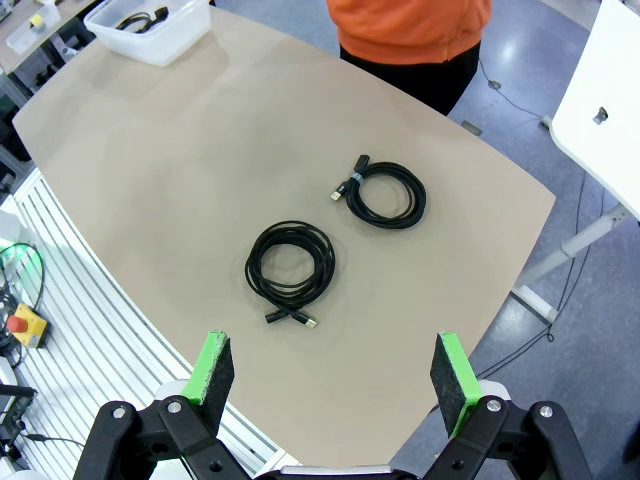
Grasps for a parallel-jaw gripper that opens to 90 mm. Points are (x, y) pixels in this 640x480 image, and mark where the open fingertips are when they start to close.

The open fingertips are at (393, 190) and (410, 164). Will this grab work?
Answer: Yes

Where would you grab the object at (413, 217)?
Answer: [[334, 184], [366, 191]]

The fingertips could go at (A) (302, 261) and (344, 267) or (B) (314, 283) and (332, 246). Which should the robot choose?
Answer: A

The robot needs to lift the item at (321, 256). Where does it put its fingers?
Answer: [[246, 305], [290, 271]]

